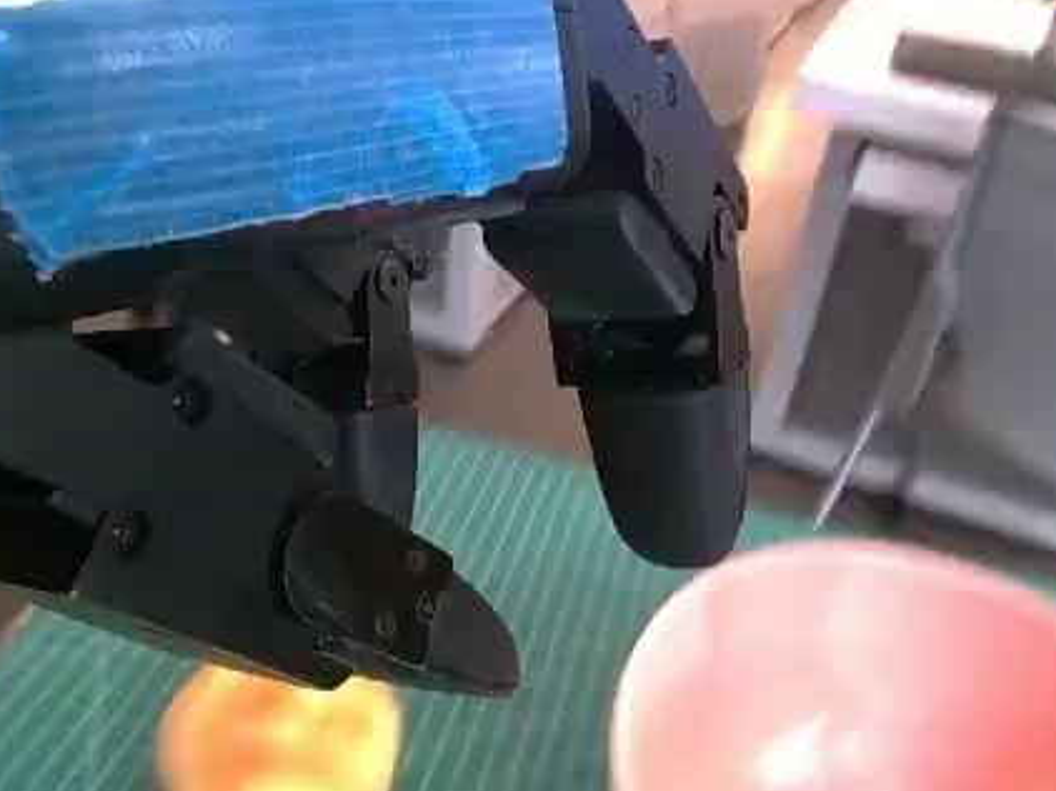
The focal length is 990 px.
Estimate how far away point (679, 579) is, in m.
0.470
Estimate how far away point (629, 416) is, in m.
0.163
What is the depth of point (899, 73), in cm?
109.4
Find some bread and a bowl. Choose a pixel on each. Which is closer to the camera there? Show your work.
Bread: at (276, 774), depth ≈ 30.5 cm
Bowl: at (877, 749), depth ≈ 36.3 cm
Comparison: 30.5 < 36.3
Answer: bread
